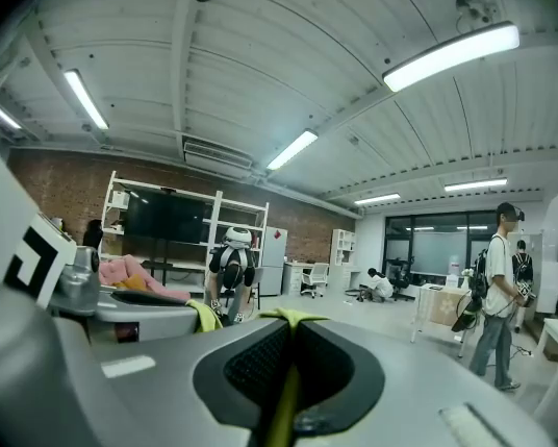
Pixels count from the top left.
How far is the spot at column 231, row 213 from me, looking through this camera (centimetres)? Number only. 333
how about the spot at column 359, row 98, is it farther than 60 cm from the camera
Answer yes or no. Yes
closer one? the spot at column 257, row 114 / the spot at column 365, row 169 spot at column 257, row 114
